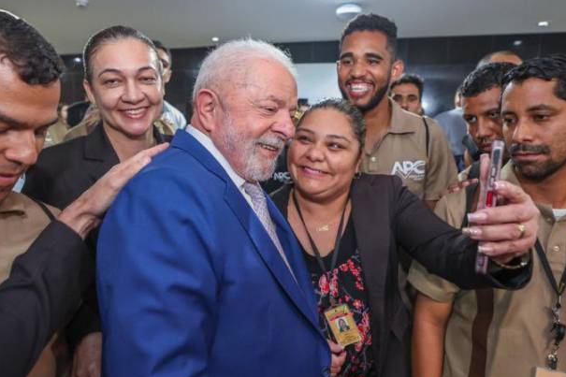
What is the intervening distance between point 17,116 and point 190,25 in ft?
24.2

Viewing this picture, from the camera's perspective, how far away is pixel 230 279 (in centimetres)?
113

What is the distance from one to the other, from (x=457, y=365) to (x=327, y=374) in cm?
70

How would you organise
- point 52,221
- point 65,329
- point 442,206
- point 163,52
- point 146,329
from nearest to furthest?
1. point 146,329
2. point 52,221
3. point 65,329
4. point 442,206
5. point 163,52

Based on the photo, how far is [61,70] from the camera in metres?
1.16

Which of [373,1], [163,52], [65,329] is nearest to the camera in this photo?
[65,329]

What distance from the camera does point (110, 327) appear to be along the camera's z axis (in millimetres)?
1006

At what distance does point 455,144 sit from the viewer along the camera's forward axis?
4941mm

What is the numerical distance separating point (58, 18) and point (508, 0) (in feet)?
25.5

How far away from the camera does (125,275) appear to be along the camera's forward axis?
1004 millimetres

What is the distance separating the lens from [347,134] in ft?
6.20

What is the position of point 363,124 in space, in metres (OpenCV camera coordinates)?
(0.43, -0.34, 2.01)

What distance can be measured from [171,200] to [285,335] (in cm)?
58

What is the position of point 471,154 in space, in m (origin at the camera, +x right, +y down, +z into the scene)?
(1.70, -0.31, 3.46)

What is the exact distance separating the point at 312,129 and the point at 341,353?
1026 millimetres

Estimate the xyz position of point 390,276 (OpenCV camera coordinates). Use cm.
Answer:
(50, 40, 180)

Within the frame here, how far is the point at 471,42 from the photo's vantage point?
822 centimetres

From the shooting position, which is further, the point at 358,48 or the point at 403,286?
the point at 358,48

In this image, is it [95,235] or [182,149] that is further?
[95,235]

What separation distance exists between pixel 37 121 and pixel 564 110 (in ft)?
6.45

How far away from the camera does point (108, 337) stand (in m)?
1.01

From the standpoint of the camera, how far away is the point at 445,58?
8.46 metres

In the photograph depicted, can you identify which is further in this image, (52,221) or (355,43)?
(355,43)
